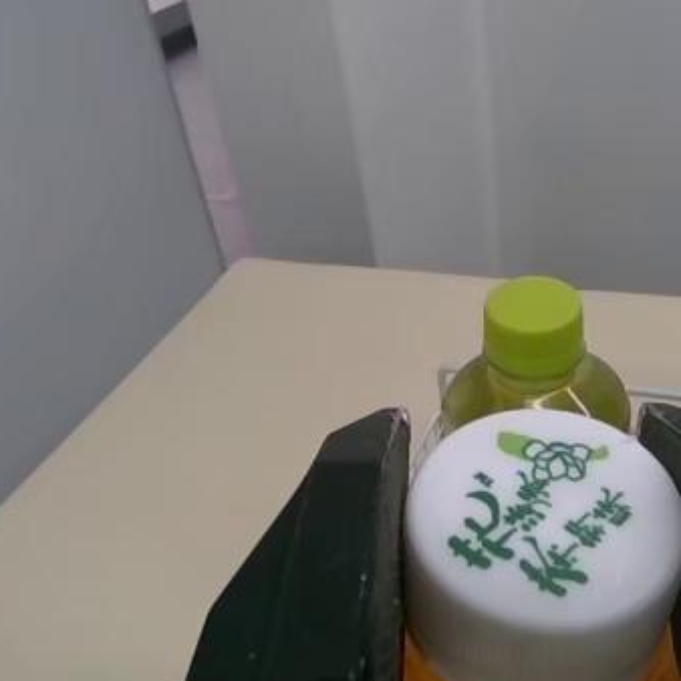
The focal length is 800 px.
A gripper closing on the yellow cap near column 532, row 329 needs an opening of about 2.7 centimeters.
